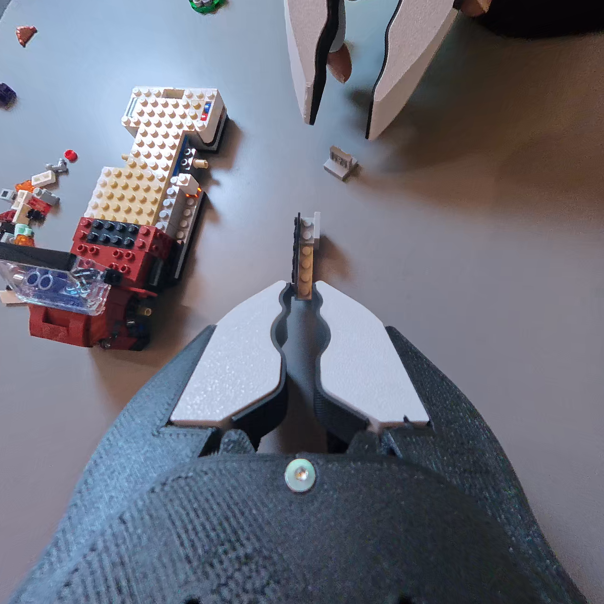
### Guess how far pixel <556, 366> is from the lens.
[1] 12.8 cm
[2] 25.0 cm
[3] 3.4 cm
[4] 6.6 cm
[1]

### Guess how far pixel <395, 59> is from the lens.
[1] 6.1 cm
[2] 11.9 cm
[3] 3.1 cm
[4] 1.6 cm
[2]

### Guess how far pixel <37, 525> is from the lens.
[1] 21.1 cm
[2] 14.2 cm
[2]

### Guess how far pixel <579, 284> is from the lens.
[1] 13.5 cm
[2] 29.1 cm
[1]

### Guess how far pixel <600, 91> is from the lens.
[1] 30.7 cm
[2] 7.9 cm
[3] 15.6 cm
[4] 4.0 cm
[3]

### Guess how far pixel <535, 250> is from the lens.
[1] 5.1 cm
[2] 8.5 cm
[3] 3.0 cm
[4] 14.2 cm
[4]

